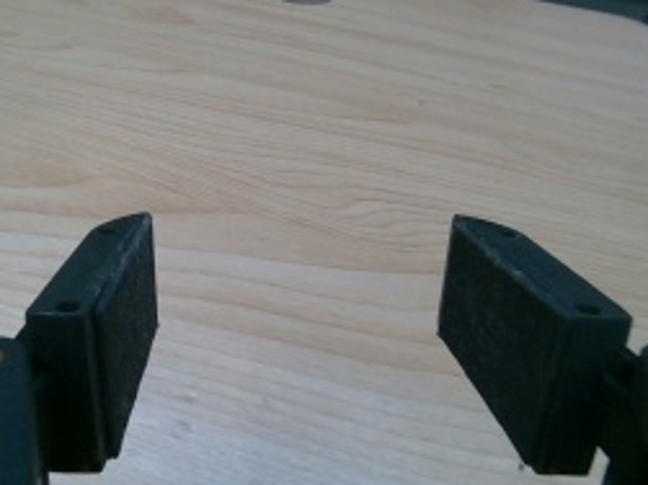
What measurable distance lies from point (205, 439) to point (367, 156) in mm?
148

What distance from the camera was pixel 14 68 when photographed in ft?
0.84

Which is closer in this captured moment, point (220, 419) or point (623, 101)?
point (220, 419)

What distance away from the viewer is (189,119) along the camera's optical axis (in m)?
0.25

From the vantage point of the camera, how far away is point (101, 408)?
0.07 metres

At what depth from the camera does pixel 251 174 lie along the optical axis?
224 mm

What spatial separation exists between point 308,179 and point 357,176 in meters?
0.02

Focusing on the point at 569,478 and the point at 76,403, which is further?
the point at 569,478

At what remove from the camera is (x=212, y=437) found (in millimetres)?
139

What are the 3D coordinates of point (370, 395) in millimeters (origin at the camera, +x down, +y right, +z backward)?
(42, 12, -158)

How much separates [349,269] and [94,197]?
0.10 m

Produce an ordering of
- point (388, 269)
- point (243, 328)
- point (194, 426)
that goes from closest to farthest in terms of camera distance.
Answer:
point (194, 426), point (243, 328), point (388, 269)

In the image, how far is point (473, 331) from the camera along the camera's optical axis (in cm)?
9.5

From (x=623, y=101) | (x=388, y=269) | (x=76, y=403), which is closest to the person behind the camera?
(x=76, y=403)

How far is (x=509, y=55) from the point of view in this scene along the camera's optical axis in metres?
0.36

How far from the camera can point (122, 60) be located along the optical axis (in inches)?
10.87

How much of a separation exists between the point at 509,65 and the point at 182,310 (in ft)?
0.87

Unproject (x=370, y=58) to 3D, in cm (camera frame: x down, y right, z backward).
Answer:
(-10.6, 2.6, -32.5)

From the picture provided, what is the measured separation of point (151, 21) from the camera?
316mm

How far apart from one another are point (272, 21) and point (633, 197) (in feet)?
0.71

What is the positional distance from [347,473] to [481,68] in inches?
10.49

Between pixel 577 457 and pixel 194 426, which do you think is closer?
pixel 577 457

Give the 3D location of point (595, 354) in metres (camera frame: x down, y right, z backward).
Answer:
(0.014, 0.034, -0.075)
